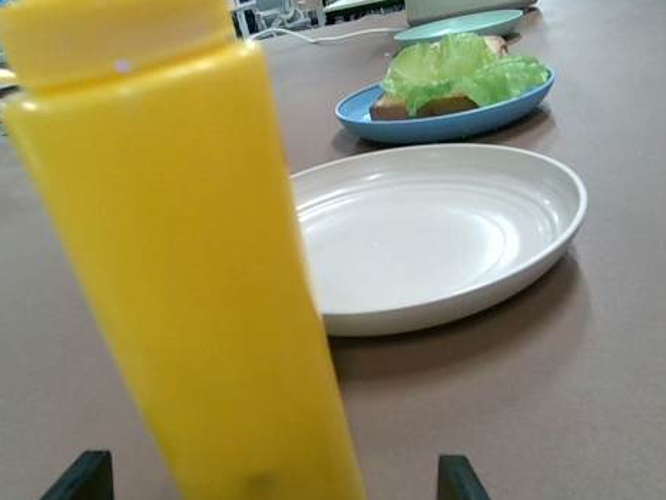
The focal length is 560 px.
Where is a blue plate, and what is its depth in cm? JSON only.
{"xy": [471, 122], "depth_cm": 43.0}
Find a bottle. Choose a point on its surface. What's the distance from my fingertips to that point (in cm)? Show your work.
Where the fingertips would meet: at (280, 466), depth ≈ 16.4 cm
Bottle: at (139, 122), depth ≈ 8.1 cm
Ahead = object depth − fingertip depth = 8.1 − 16.4 = -8.3 cm
Right of the fingertips ≈ -1.5 cm
Down from the fingertips ≈ -8.0 cm
Total distance = √(ahead² + right² + down²) = √((-8.3)² + (-1.5)² + (-8.0)²) = 11.6 cm
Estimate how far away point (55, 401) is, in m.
0.25
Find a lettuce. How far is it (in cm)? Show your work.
Position in the image: (459, 65)
Opposite edges: (382, 81), (539, 61)
Size in pixels = √((539 − 382)² + (81 − 61)²) = 158 px
Real size ≈ 14.1 cm
Depth = focal length × real size ÷ size in pixels = 560 × 14.1 ÷ 158 = 50.0 cm
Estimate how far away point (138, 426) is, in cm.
22.0
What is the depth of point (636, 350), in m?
0.20
